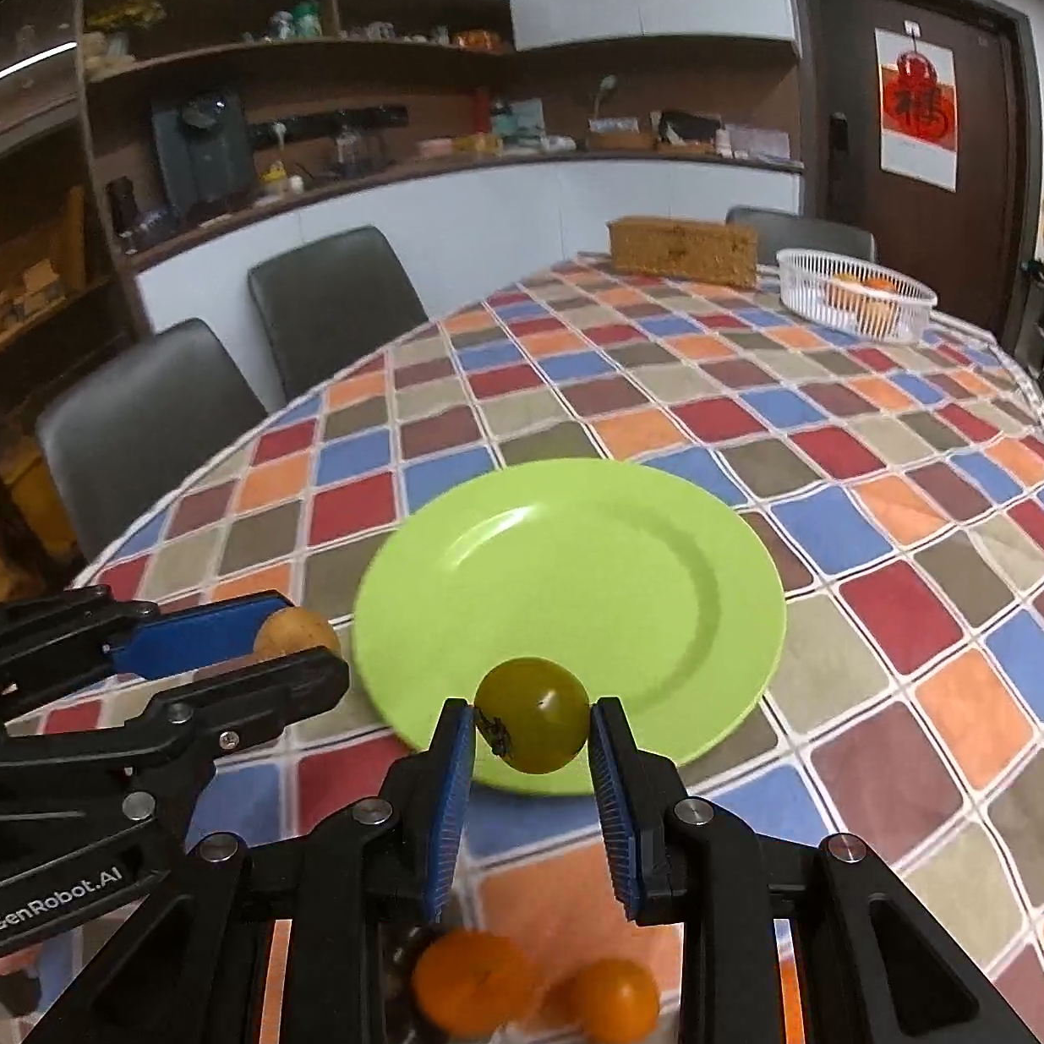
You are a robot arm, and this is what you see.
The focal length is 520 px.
Could you work out the distance between the white basket at 811,289 and the green fruit at 530,705?
(a) 28.9 in
(b) 19.6 in
a
Is the breadth of the green fruit smaller than 2 in?
(a) Yes
(b) No
a
Between the green plate and the white basket, which is nearer the lens?
(a) the white basket
(b) the green plate
b
Which one's further back, the green fruit or the wooden box at 657,247?
(a) the wooden box
(b) the green fruit
a
